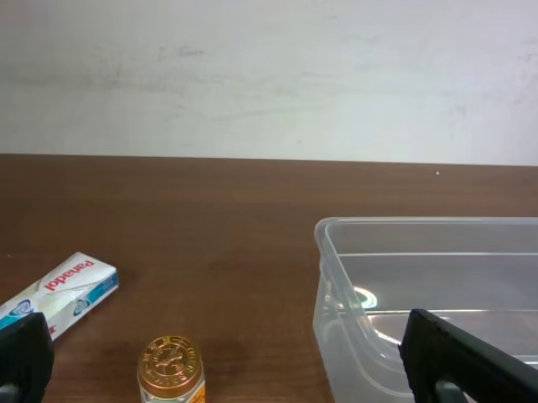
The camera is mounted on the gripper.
To aim the arm at the small jar, jog it 1.4 inches to the left and 4.6 inches down.
The straight-line distance between the gripper tips and the container at (492, 272) is 12.5 inches.
Horizontally, the toothpaste box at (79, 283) is offset from the gripper to the left.
